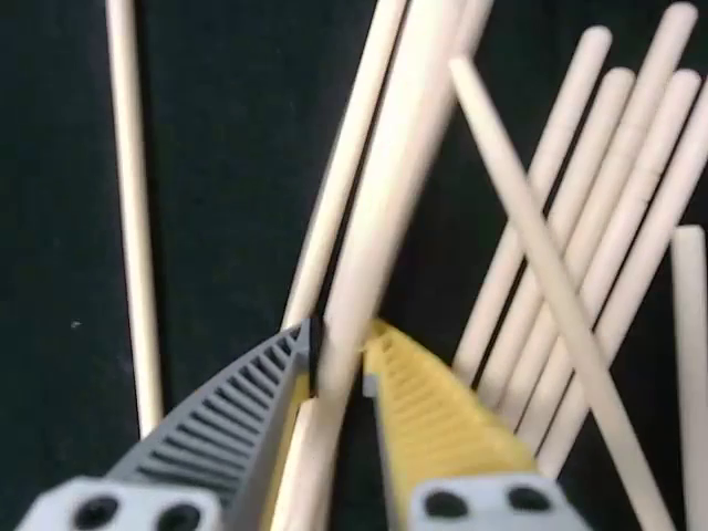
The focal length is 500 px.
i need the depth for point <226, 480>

Around 3.2 inches.

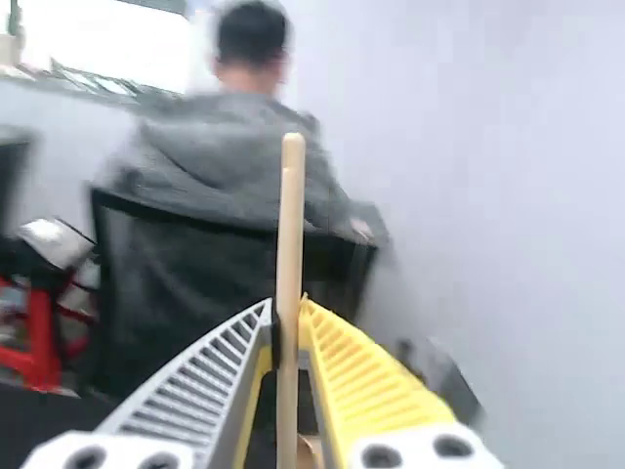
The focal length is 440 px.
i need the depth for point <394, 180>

Around 65.8 inches.

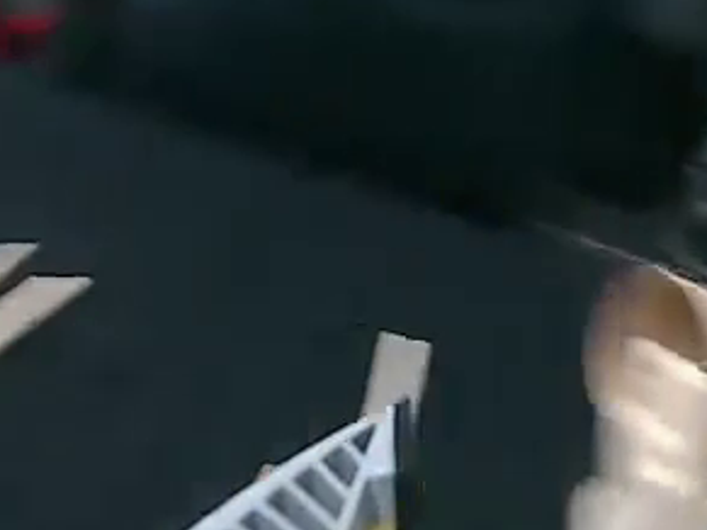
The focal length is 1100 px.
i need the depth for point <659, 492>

Around 7.6 inches.

